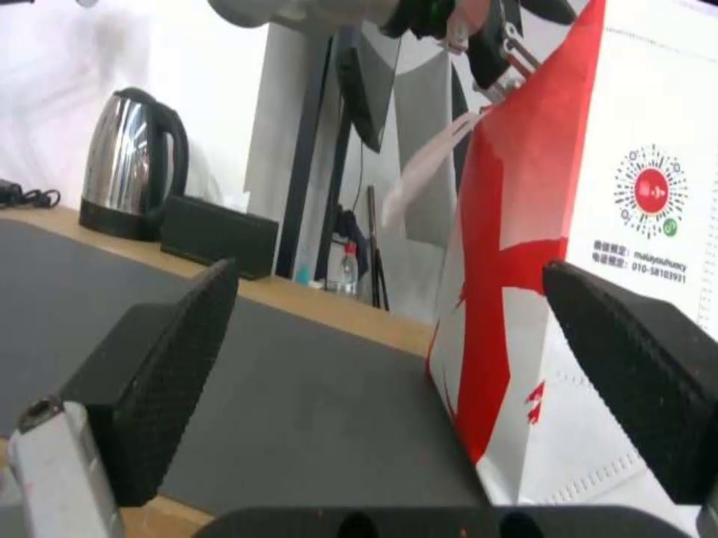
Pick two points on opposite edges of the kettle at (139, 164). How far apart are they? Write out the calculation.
Actual size: about 20.1 cm
Opposite edges: (89, 155), (187, 174)
Size in the image = sqrt((187 - 89)^2 + (174 - 155)^2) = 100 px
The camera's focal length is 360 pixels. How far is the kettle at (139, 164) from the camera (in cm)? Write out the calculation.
Distance = focal length * actual size / size in the image = 360 * 20.1 / 100 = 72.4 cm
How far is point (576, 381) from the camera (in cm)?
27.6
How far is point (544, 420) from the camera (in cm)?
27.9
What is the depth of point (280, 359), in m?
0.45
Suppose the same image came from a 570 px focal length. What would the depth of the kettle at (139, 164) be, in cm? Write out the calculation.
Distance = focal length * actual size / size in the image = 570 * 20.1 / 100 = 114.6 cm
